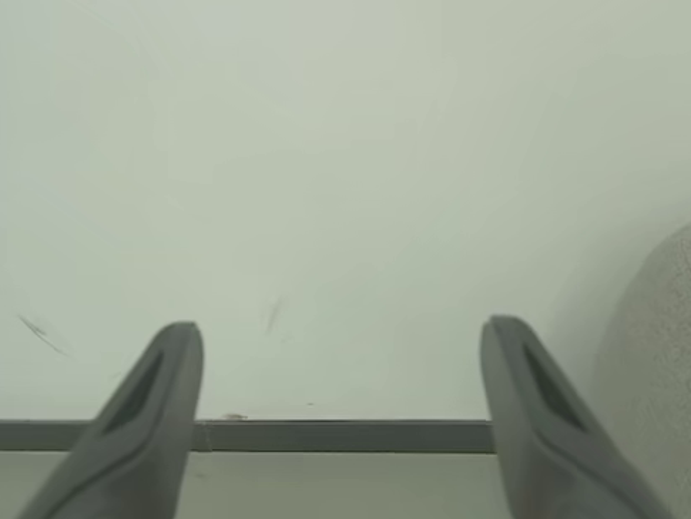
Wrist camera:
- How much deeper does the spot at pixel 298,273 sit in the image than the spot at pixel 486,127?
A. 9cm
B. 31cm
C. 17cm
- A. 9cm
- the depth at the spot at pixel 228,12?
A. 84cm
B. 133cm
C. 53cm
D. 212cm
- C. 53cm
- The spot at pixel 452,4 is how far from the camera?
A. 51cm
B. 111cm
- A. 51cm
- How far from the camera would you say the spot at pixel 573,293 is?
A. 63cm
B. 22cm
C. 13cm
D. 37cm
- A. 63cm
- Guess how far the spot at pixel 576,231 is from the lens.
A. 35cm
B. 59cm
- B. 59cm
